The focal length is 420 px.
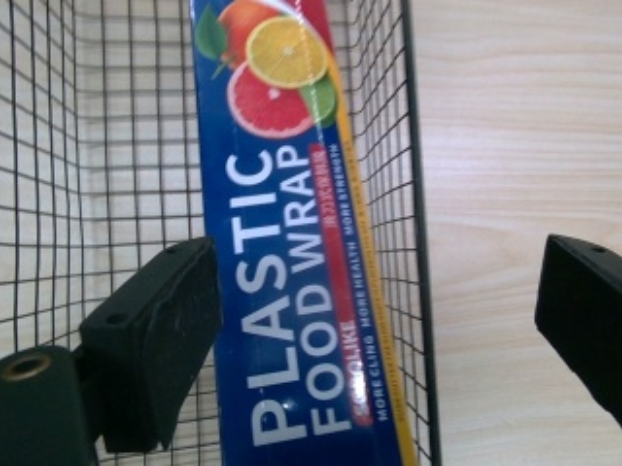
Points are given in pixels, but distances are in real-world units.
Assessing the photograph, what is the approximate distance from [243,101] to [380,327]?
0.08m

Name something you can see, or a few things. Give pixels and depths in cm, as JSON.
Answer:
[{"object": "box", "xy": [286, 241], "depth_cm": 12.5}]

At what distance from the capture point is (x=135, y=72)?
0.714ft

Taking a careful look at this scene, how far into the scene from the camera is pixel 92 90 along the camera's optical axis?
0.21 metres

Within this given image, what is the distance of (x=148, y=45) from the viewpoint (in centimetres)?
21.9

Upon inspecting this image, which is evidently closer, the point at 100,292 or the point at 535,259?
the point at 100,292

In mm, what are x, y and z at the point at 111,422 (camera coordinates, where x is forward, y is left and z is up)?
(69, 32, -30)

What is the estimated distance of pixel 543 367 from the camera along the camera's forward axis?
0.24 m

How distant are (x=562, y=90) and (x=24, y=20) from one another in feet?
0.97

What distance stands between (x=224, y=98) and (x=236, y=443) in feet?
0.34

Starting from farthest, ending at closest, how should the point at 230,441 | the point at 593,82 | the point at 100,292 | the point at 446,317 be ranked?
1. the point at 593,82
2. the point at 446,317
3. the point at 100,292
4. the point at 230,441

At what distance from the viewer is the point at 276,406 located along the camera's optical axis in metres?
0.11

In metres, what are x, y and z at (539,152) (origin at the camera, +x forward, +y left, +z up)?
(0.246, -0.138, 0.049)

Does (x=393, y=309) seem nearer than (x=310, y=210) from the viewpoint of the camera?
No

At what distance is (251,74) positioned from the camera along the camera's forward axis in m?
0.14

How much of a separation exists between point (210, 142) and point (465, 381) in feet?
0.63

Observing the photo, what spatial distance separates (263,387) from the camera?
0.11 metres

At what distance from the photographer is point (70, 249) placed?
8.23 inches
